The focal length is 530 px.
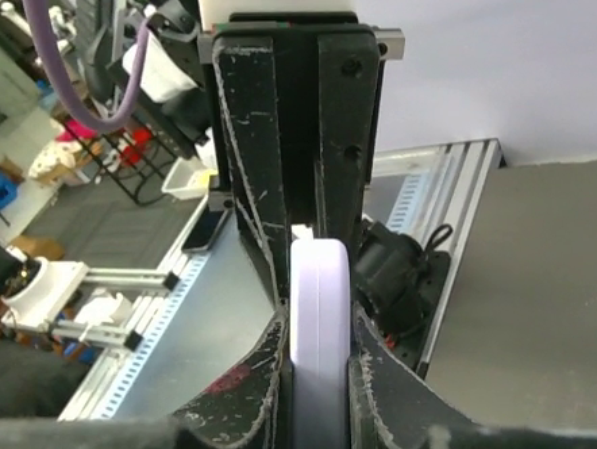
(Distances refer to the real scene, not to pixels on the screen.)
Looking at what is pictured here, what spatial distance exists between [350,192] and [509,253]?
47.0 centimetres

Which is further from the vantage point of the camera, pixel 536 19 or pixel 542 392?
pixel 536 19

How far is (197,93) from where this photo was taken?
57.0 centimetres

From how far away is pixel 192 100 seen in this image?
0.568m

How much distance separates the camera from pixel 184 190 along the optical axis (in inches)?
105.52

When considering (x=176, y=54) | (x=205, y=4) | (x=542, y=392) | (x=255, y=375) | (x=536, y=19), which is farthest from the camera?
(x=536, y=19)

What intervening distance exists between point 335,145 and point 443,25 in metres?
0.534

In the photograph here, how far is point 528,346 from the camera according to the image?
52.3 centimetres

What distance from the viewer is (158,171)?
11.074 feet

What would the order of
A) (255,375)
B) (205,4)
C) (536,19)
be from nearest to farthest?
(255,375), (205,4), (536,19)

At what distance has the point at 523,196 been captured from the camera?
65.9cm

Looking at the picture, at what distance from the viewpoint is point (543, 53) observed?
2.057 feet

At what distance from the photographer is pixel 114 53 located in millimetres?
760

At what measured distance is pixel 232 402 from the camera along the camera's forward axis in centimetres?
8.3

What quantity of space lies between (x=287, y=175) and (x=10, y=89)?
17.282ft

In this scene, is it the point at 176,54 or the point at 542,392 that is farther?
the point at 542,392

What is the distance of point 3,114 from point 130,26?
15.382ft

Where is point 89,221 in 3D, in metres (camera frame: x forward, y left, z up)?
(3.486, 1.326, 0.018)

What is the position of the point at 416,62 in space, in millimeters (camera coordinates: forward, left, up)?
(721, -162, 221)

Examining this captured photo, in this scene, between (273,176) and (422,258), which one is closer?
(273,176)

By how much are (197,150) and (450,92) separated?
14.52 inches

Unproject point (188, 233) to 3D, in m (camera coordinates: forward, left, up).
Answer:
(1.031, 0.208, -0.018)

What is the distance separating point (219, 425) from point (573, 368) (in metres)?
0.508
